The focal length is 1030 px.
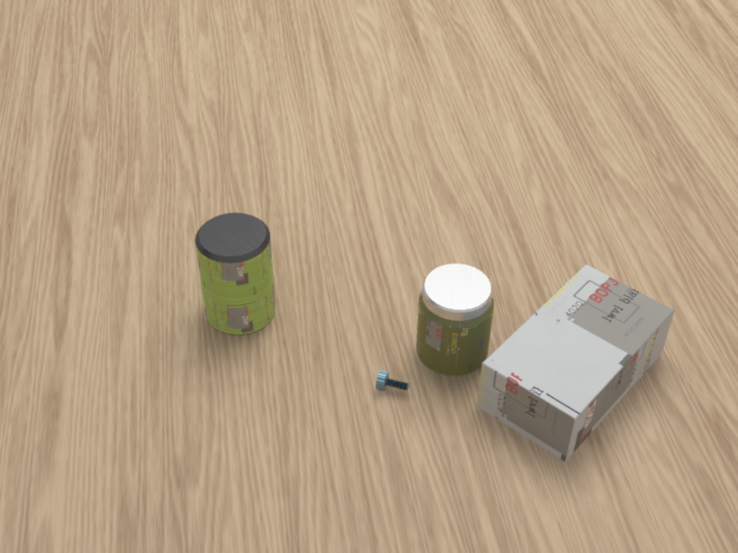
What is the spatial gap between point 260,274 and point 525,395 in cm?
28.5

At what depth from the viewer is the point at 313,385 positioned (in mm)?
1020

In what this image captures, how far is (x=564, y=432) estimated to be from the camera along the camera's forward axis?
93.2cm

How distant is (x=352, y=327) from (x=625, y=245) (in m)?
0.34

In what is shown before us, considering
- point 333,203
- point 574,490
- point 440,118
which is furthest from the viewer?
point 440,118

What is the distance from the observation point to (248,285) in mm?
1020

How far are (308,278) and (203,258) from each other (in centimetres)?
15.9

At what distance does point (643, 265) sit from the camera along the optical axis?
3.779 ft

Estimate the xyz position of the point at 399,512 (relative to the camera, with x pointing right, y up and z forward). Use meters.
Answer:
(0.027, -0.209, 0.914)

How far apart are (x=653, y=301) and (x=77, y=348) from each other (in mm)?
581

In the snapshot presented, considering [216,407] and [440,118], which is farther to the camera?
[440,118]

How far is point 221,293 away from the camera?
1.02 m

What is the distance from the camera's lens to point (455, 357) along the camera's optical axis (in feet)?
3.30

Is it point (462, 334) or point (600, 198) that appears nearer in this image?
point (462, 334)

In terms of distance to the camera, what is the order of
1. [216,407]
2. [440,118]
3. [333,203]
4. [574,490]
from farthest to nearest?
[440,118] → [333,203] → [216,407] → [574,490]

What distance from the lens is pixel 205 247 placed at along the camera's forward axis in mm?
1003

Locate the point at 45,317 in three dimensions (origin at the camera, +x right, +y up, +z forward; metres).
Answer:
(-0.340, -0.043, 1.086)

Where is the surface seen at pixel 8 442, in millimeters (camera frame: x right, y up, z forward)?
(-337, -156, 966)

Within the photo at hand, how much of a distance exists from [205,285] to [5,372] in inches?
8.51

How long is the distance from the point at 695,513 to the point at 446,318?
281 mm

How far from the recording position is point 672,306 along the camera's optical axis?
1105 millimetres

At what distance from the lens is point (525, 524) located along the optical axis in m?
0.91
